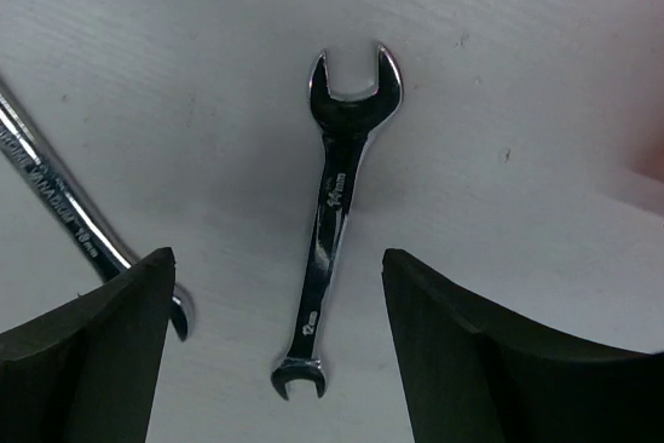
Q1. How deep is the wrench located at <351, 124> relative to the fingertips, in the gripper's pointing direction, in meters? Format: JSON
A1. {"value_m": 0.034}

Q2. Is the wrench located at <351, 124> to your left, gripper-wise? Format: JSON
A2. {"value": false}

